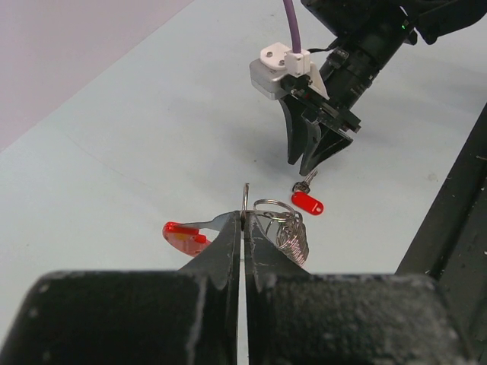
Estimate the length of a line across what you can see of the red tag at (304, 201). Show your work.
Actual size ≈ 4.7 cm
Opposite edges: (293, 195), (323, 212)
Apparent size = √((323 - 293)² + (212 - 195)²) = 34 px
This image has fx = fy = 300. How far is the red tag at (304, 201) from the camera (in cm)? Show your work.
Distance = focal length · actual size / apparent size = 300 · 4.7 / 34 = 41.5 cm
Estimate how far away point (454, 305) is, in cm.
32.9
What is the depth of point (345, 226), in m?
0.398
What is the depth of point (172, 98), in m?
0.582
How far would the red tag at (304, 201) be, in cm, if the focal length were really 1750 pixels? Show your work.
Distance = focal length · actual size / apparent size = 1750 · 4.7 / 34 = 241.9 cm
